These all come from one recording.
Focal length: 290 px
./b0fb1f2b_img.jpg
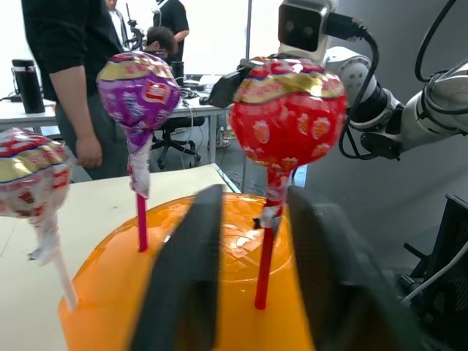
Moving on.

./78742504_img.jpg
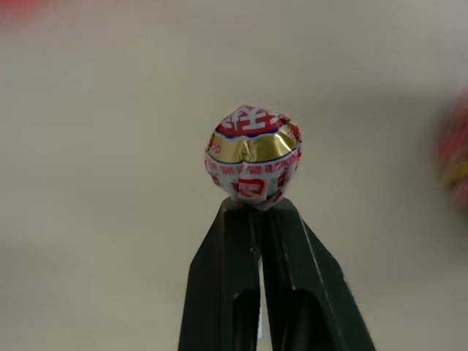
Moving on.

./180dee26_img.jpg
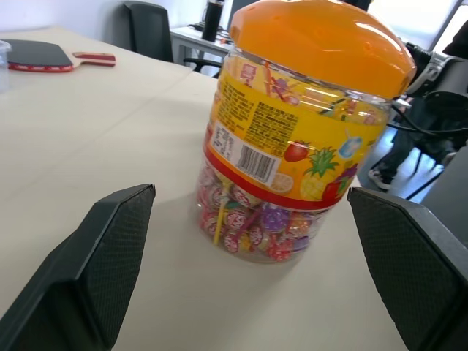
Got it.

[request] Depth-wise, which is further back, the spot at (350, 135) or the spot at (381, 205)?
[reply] The spot at (350, 135).
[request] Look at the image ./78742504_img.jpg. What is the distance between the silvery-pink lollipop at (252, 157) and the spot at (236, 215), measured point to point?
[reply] 1.5 cm.
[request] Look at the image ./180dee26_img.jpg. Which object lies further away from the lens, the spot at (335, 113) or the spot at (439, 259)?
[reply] The spot at (335, 113).
